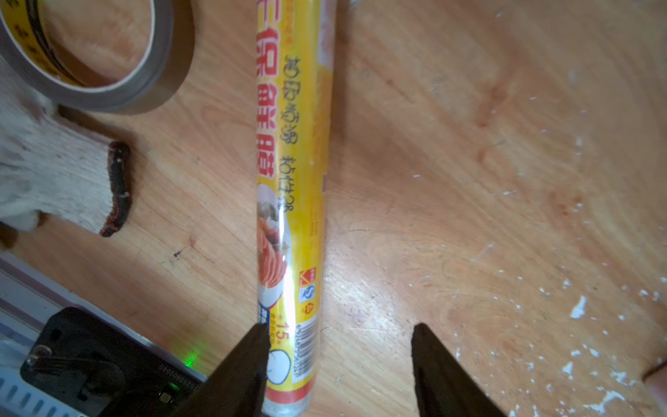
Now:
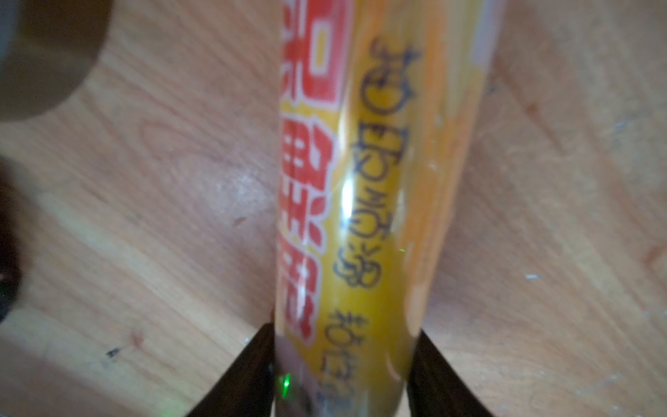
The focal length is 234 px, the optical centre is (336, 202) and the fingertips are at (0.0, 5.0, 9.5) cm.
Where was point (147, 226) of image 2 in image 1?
[202, 164]
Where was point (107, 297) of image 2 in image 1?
[177, 212]
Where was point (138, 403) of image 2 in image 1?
[190, 292]
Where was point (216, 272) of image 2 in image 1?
[239, 189]
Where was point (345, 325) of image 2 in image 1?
[286, 162]
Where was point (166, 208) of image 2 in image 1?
[212, 152]
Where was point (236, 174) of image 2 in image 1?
[248, 129]
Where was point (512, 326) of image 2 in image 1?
[414, 211]
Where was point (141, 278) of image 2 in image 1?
[197, 197]
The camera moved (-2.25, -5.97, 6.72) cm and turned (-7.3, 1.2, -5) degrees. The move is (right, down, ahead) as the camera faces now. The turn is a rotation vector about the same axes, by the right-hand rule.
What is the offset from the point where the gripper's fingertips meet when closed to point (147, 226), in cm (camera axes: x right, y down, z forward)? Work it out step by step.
Match in image 1: (202, 164)
Lens distortion: small
Corrected for the turn = (202, 164) rotated by (7.3, -1.2, 5) degrees = (196, 119)
Parallax in y = 119 - 226 = -107 px
Pixels from centre = 119 - 202 = -83 px
Depth = (focal length * move down - pixels from centre * move ahead) / parallax = (234 * (-5.97) - (-83) * 6.72) / (-107) = (-1396.98 - (-557.76)) / (-107) = -839.22 / (-107) = 7.8 cm
Right of the camera = (x - centre x) * depth / focal length = (147 - 336) * 7.8 / 234 = -6.3 cm
Down from the camera = (y - centre y) * depth / focal length = (226 - 202) * 7.8 / 234 = 0.8 cm
Offset = (right, down, depth) - fingertips = (-6.3, 0.8, 7.8) - (0.0, 5.0, 9.5) = (-6.3, -4.2, -1.7) cm
Would the fingertips close on that exact spot? no
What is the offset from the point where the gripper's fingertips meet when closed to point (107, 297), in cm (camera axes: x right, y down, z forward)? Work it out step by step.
Match in image 1: (177, 212)
Lens distortion: small
Corrected for the turn = (177, 212) rotated by (7.3, -1.2, 5) degrees = (170, 168)
Parallax in y = 168 - 297 = -129 px
Pixels from centre = 168 - 202 = -34 px
Depth = (focal length * move down - pixels from centre * move ahead) / parallax = (234 * (-5.97) - (-34) * 6.72) / (-129) = (-1396.98 - (-228.48)) / (-129) = -1168.5 / (-129) = 9.1 cm
Right of the camera ≈ -8.9 cm
Down from the camera ≈ 3.5 cm
Offset = (right, down, depth) - fingertips = (-8.9, 3.5, 9.1) - (0.0, 5.0, 9.5) = (-8.9, -1.5, -0.4) cm
Would the fingertips close on that exact spot? no
